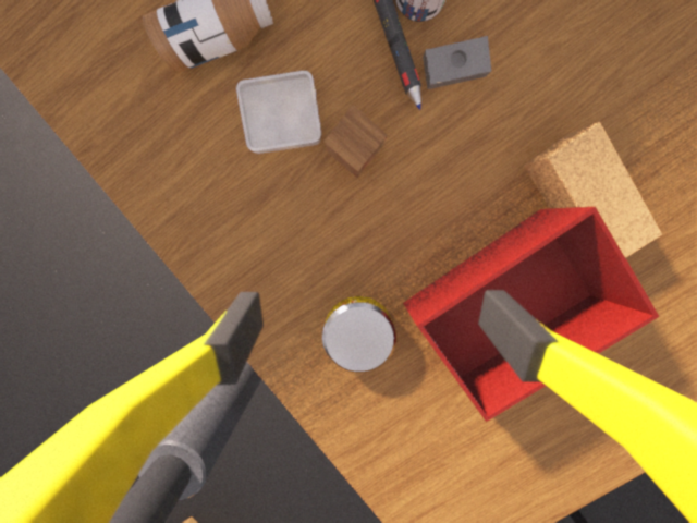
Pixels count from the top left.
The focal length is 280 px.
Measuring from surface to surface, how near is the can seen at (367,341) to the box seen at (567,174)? 8.8 in.
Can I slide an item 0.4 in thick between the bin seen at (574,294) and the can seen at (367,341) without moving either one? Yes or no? Yes.
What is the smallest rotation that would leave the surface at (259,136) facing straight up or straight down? 0 deg.
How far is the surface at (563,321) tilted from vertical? 0 deg.
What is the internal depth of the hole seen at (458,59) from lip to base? 0.2 in.
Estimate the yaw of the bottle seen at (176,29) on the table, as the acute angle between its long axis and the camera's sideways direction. 19 deg.
